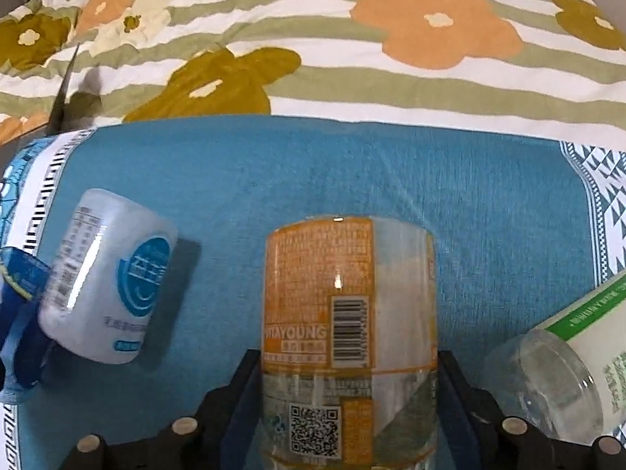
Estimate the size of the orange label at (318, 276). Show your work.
Real size ≈ 4.1 cm
Endpoints: (317, 373), (319, 219)
Size in pixels = sqrt((319 - 317)^2 + (373 - 219)^2) = 154 px
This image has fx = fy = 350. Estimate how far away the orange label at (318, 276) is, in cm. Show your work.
Depth = focal length * real size / size in pixels = 350 * 4.1 / 154 = 9.3 cm
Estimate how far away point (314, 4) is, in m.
0.479
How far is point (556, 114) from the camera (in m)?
0.384
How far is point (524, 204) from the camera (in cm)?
17.8
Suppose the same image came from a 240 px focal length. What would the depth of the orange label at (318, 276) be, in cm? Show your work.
Depth = focal length * real size / size in pixels = 240 * 4.1 / 154 = 6.4 cm
